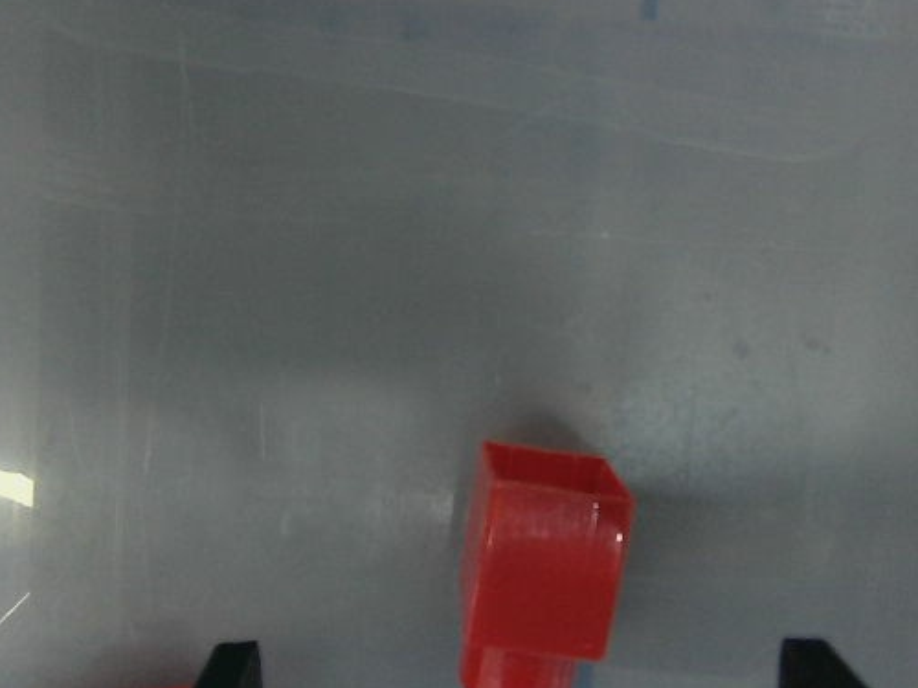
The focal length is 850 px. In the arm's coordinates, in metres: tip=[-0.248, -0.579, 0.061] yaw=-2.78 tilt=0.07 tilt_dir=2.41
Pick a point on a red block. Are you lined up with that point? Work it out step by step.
Red block: pixel (549, 509)
Spot straight below the gripper: (512, 596)
Error right in the image ~ 0.008 m
Error up in the image ~ 0.021 m
Image right, in the arm's axes = (cos(yaw), sin(yaw)) = (cos(-2.78), sin(-2.78)) = (-0.935, -0.354)
Image up, in the arm's axes = (-sin(yaw), cos(yaw)) = (0.354, -0.935)
Move = error right * image right + error up * image up = 0.008 * (-0.935, -0.354) + 0.021 * (0.354, -0.935) = (0.000, -0.022) m
New position = tip + move = (-0.248, -0.579) + (0.000, -0.022) = (-0.248, -0.601) m
Length of the move = sqrt(0.000**2 + (-0.022)**2) = 0.022 m
Lined up (within 0.02 m)? 0.022 >= 0.02, so no
